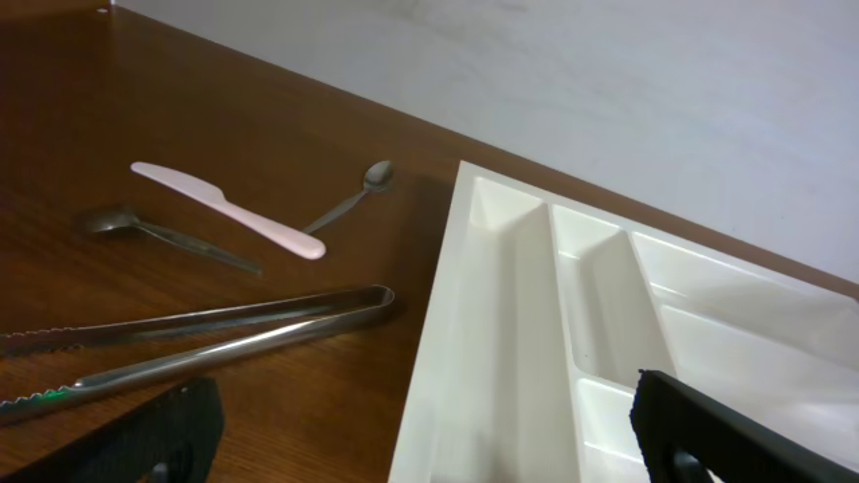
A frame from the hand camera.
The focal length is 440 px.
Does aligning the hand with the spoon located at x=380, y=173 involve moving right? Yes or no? no
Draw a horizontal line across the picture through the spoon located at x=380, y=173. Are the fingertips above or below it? below
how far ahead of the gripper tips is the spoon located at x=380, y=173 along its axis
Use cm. 37.7 centimetres
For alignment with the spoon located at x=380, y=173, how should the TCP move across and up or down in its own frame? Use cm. 5.4 centimetres to the left, 6.6 centimetres down
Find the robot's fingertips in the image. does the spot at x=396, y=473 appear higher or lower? lower
